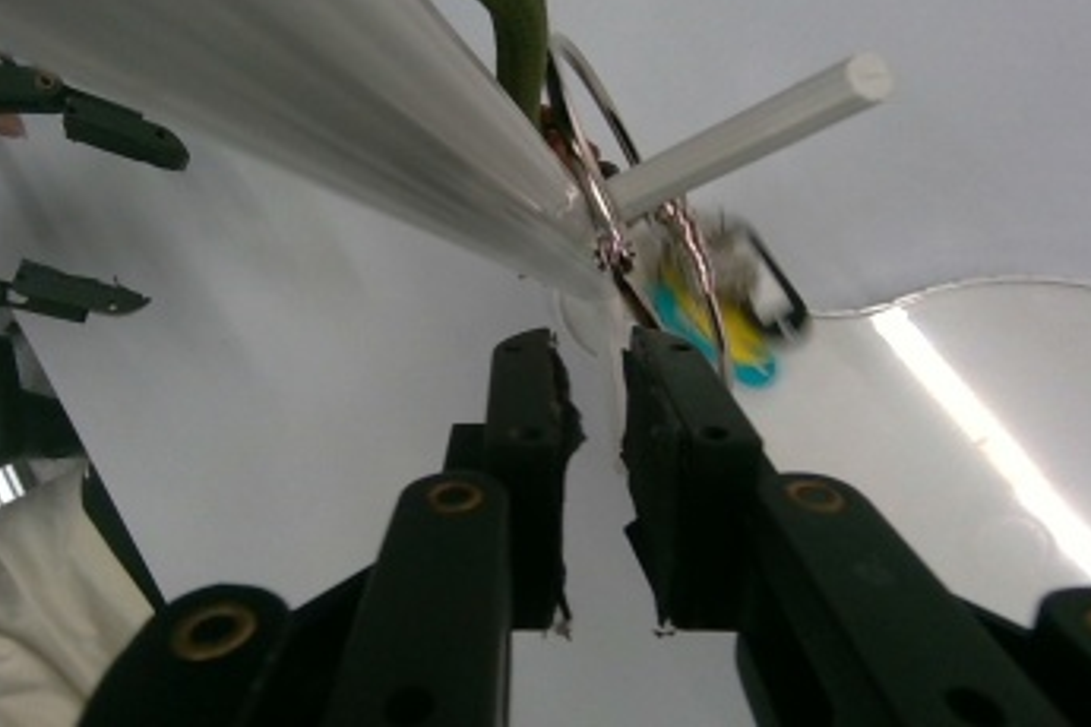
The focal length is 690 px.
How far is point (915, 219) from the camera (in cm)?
23.2
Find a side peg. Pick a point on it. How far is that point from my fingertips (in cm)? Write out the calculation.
Where the fingertips would meet: pixel (587, 387), depth ≈ 11.2 cm
Side peg: pixel (751, 128), depth ≈ 9.7 cm
Ahead = object depth − fingertip depth = 9.7 − 11.2 = -1.5 cm
Right of the fingertips ≈ 2.2 cm
Down from the fingertips ≈ -3.7 cm
Total distance = √(ahead² + right² + down²) = √((-1.5)² + 2.2² + (-3.7)²) = 4.6 cm
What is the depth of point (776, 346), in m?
0.233
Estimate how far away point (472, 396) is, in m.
0.277
